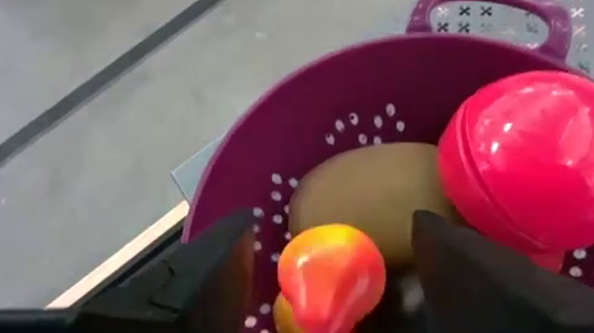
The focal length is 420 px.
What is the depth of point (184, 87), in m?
1.507
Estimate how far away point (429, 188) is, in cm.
13.7
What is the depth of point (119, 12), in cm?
174.1
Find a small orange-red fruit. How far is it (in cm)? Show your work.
Pixel: (330, 281)
Edges: (294, 313), (368, 239)
Size in the image = √((368 - 294)² + (313 - 239)²) = 105 px
True size ≈ 3.0 cm
Distance = focal length · true size / size in the image = 420 · 3.0 / 105 = 12.0 cm
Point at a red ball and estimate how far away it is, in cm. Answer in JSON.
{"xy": [542, 162], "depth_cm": 10.8}
